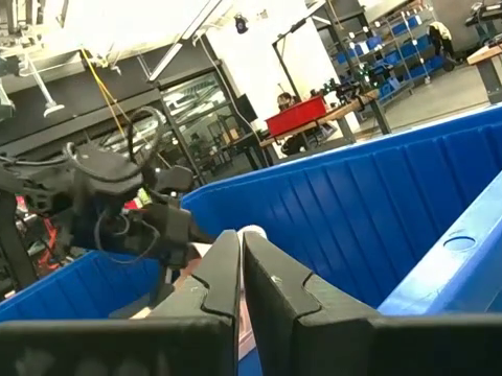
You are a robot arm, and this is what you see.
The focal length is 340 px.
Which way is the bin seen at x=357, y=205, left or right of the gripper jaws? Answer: right
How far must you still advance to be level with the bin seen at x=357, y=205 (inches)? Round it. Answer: ~9 in
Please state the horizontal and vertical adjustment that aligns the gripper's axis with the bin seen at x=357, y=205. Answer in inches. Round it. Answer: 6 in right; 4 in down
